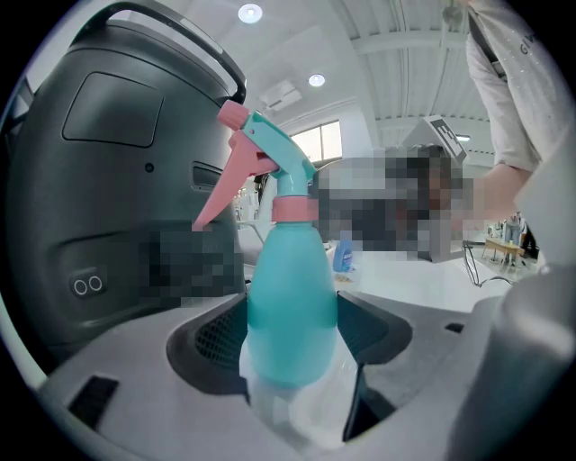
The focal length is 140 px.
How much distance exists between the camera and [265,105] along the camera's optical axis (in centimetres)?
415.3

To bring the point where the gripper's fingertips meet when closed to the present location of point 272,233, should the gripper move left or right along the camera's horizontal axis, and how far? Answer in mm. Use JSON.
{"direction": "left", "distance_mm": 19}

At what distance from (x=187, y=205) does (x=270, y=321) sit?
0.258m

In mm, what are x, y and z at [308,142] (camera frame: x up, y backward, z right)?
(3576, -5065, 772)

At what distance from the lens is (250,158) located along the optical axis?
0.278 feet

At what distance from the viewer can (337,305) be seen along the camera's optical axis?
3.25 inches

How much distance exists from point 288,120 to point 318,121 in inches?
46.68

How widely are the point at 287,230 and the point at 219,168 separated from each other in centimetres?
32.0

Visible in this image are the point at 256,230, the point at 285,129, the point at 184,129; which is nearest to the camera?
the point at 184,129

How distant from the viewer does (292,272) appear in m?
0.073

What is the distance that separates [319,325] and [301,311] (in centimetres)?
1.7

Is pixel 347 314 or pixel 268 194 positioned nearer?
pixel 347 314

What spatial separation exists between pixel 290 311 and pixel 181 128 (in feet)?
1.115

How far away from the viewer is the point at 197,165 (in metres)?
0.237

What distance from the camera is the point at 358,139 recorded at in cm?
369.7

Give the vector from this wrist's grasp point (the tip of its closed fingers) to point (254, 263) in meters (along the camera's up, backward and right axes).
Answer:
(-0.104, -0.485, -0.168)

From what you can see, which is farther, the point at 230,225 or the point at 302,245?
the point at 230,225

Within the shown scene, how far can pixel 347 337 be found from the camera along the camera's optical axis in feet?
0.227

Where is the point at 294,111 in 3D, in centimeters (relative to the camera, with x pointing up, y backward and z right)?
(455.0, -428.4, 19.8)

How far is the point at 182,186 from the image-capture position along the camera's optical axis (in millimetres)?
208

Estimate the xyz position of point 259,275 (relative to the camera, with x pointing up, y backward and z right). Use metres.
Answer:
(-0.029, -0.081, -0.019)

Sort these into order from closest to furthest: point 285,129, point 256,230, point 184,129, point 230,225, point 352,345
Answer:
point 352,345 → point 184,129 → point 230,225 → point 256,230 → point 285,129

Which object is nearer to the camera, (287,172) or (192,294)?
(287,172)

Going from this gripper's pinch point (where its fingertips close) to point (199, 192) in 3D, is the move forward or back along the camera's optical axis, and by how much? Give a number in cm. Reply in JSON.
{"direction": "forward", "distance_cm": 13.7}

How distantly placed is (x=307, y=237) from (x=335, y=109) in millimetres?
5870

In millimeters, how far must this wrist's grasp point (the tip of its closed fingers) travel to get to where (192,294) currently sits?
248

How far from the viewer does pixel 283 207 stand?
8.0 cm
